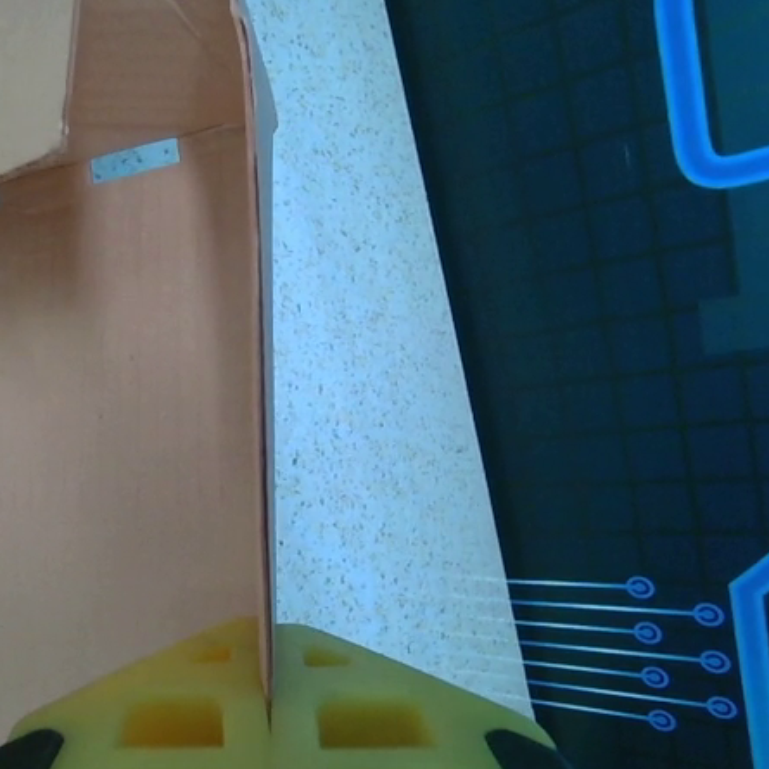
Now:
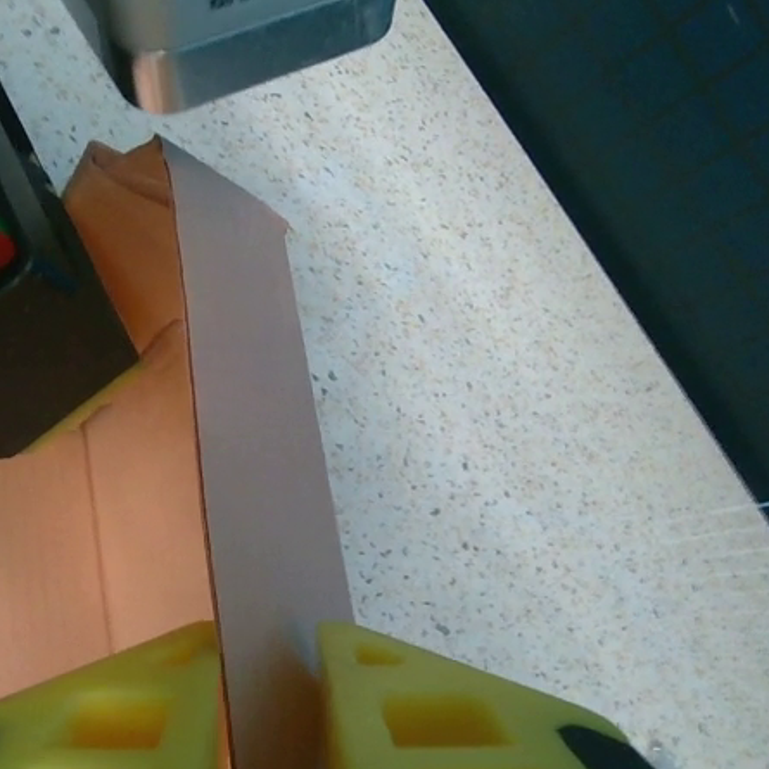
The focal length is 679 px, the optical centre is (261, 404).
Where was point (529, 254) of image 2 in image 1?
[404, 292]
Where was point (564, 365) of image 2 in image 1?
[402, 402]
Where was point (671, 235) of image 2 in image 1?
[518, 324]
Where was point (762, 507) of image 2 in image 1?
[509, 582]
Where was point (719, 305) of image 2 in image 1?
[534, 398]
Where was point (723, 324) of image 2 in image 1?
[532, 415]
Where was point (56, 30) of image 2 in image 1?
out of view
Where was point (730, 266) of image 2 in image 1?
[553, 368]
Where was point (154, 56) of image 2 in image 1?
moved
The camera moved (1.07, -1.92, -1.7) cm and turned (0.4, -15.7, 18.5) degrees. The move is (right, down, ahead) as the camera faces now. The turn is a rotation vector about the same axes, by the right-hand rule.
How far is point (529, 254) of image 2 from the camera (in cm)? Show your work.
In image 1: (404, 292)
Lens distortion: small
Without the rotation = (404, 292) rotated by (-0.4, 15.7, -18.5) degrees = (563, 212)
Disparity in y = 212 - 254 = -42 px
Pixels from centre = 212 - 404 = -192 px
Depth = (focal length * move down - pixels from centre * move ahead) / disparity = (679 * (-1.92) - (-192) * (-1.7)) / (-42) = (-1303.68 - 326.4) / (-42) = -1630.08 / (-42) = 38.8 cm
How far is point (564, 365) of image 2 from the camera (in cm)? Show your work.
In image 1: (402, 402)
Lens distortion: small
Without the rotation = (402, 402) rotated by (-0.4, 15.7, -18.5) degrees = (601, 326)
Disparity in y = 326 - 365 = -39 px
Pixels from centre = 326 - 404 = -78 px
Depth = (focal length * move down - pixels from centre * move ahead) / disparity = (679 * (-1.92) - (-78) * (-1.7)) / (-39) = (-1303.68 - 132.6) / (-39) = -1436.28 / (-39) = 36.8 cm
